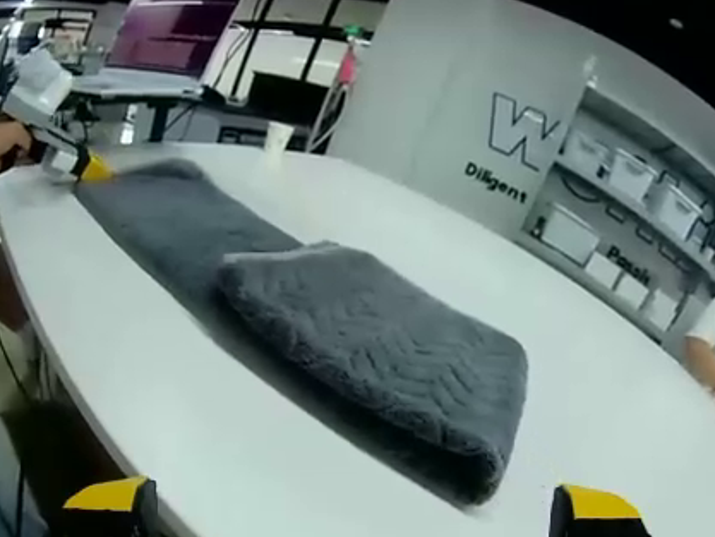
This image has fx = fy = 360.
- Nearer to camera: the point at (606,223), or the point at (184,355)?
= point at (184,355)
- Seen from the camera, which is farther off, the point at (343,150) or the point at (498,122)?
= point at (343,150)
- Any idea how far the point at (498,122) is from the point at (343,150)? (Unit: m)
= 1.31
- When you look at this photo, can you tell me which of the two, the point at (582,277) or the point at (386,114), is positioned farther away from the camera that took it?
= point at (386,114)
